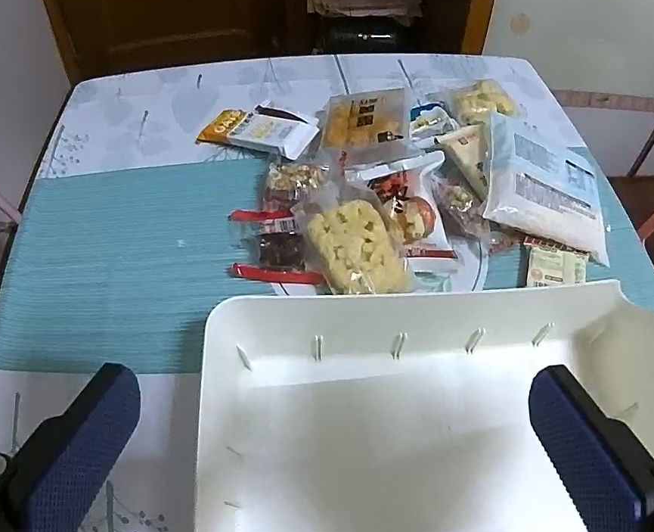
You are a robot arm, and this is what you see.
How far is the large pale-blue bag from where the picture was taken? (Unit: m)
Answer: 0.394 m
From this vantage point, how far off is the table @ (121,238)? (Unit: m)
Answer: 0.407 m
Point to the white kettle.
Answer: I don't see any white kettle in this image.
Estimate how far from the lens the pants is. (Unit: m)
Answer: I don't see the pants anywhere in the frame.
